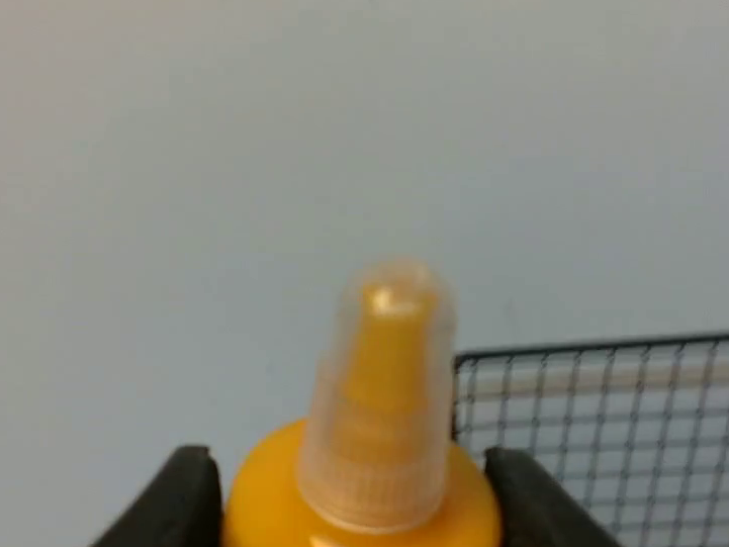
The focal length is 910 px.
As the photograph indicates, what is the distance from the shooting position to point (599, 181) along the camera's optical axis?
1.229 ft

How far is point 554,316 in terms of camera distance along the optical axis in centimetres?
39.4

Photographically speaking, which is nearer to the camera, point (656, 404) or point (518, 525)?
point (518, 525)

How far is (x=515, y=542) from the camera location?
0.320 feet

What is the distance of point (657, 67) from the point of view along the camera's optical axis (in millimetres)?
366

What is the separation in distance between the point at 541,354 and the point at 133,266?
0.176 metres

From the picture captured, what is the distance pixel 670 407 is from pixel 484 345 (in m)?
0.094

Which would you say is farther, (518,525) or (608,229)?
(608,229)

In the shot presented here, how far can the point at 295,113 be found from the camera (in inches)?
13.90

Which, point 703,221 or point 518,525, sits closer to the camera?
point 518,525

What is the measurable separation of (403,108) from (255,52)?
0.200 feet

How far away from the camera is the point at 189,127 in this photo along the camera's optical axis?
13.74 inches

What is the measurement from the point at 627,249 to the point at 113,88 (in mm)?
217

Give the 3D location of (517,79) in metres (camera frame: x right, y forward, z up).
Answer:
(0.059, 0.360, 0.076)

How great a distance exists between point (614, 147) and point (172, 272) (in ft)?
0.605

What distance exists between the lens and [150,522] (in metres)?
0.092

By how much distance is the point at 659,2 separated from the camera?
0.360 meters

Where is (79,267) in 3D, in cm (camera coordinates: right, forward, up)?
(-11.3, 35.9, 0.2)

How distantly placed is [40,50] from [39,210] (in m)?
0.060

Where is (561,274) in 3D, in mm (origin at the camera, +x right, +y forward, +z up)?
(83, 386, 0)

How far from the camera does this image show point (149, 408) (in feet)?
1.267
